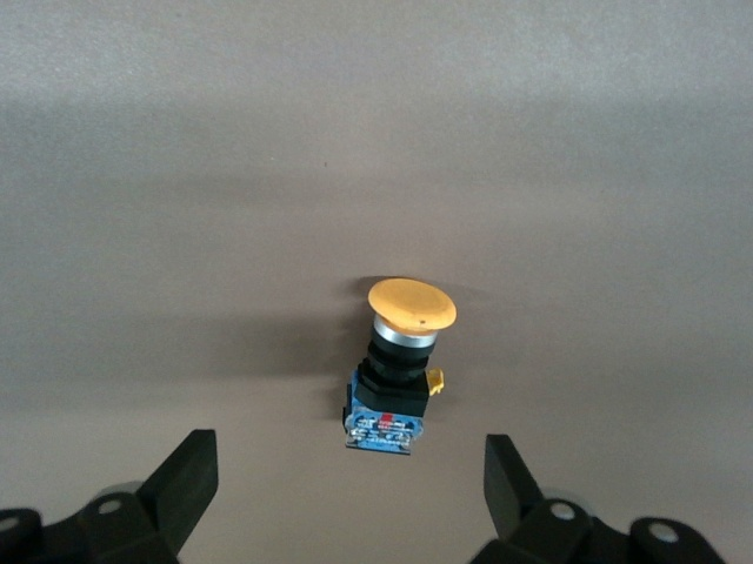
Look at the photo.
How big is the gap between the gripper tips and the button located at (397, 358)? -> Close to 4.8cm.
